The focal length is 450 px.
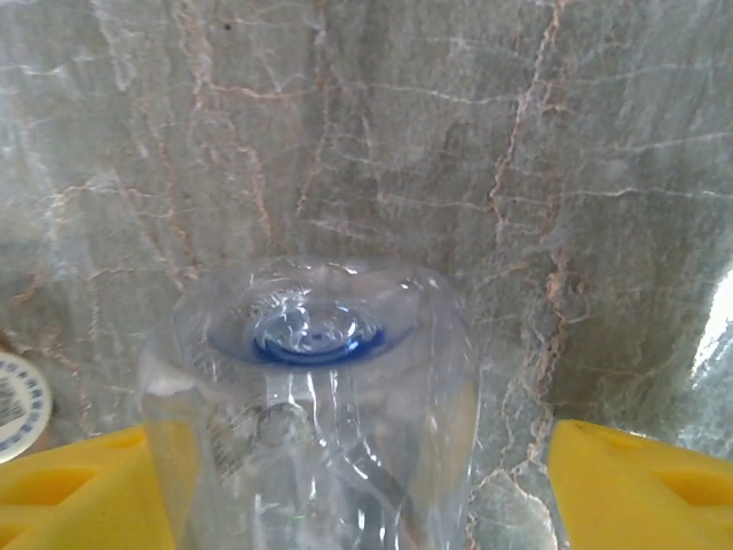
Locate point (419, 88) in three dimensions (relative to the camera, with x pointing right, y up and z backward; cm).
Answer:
(0.9, 3.4, -8.2)

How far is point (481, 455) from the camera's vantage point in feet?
0.36

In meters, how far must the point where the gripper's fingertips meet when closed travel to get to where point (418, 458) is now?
0.01

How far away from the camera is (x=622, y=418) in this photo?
9.4 centimetres

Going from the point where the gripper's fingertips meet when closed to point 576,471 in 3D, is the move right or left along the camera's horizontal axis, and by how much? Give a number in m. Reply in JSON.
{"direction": "right", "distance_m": 0.038}

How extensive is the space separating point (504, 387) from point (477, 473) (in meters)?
0.03

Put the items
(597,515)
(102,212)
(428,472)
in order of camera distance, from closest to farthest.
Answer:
(597,515)
(428,472)
(102,212)

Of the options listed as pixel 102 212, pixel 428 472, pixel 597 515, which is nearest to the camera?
pixel 597 515

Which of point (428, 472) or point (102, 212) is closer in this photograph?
point (428, 472)

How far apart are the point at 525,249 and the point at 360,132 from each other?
4.0cm

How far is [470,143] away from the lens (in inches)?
3.27

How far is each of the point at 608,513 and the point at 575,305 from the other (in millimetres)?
36

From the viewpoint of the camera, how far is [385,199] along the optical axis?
9.3 cm

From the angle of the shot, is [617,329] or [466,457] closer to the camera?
[617,329]

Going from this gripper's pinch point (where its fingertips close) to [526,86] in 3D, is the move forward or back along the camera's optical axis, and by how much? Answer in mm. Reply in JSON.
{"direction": "back", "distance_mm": 17}

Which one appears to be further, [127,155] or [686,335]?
[127,155]

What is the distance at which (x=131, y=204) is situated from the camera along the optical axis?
11.6cm

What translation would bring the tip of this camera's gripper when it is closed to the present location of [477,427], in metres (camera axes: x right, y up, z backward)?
(0.025, -0.002, -0.013)

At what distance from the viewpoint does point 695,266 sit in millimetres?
78

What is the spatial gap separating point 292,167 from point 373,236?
0.076 ft

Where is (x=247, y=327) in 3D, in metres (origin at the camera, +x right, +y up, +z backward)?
(-0.028, -0.012, -0.100)

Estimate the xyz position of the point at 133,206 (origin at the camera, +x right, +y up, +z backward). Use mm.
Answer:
(-62, 17, -116)

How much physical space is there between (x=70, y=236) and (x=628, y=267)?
0.14 meters

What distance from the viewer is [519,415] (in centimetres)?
10.2

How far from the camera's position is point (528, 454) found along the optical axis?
10.5 cm

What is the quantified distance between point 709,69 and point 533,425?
76 millimetres

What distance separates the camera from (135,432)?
0.08 m
